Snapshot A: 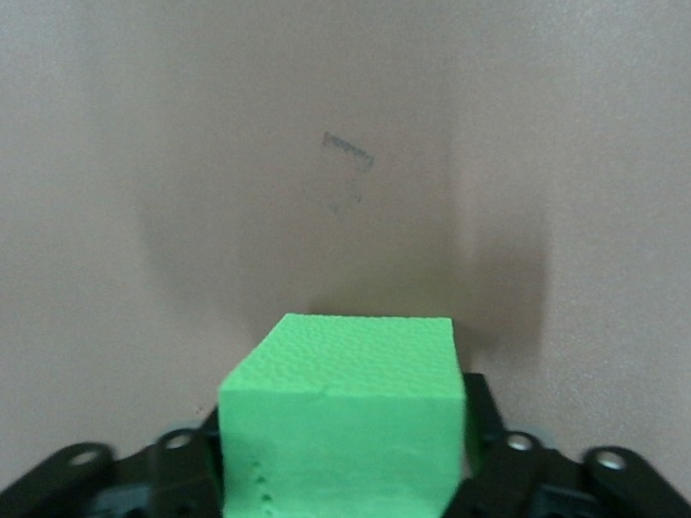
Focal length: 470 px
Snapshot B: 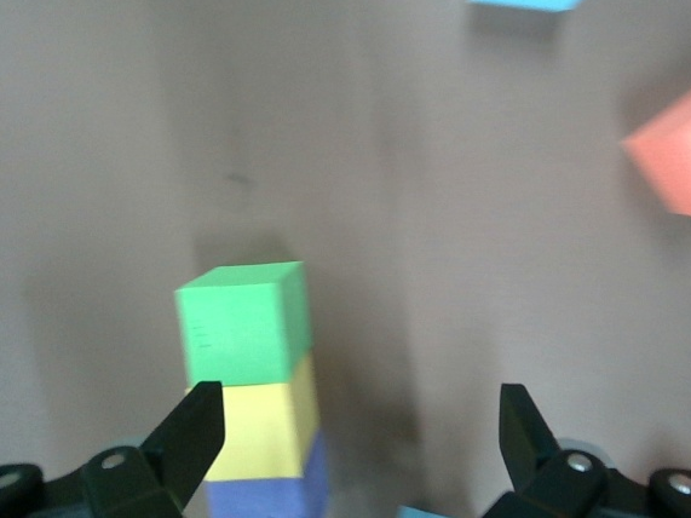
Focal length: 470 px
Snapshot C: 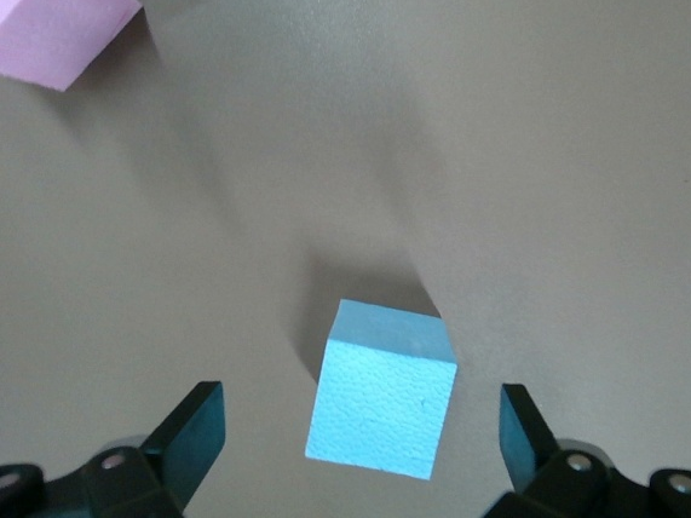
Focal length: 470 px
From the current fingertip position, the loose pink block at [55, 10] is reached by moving 5 inches left, 6 inches up and 2 inches forward.
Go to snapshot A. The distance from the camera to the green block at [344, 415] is 4 inches.
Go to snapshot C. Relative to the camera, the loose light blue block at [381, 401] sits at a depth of 8 inches.
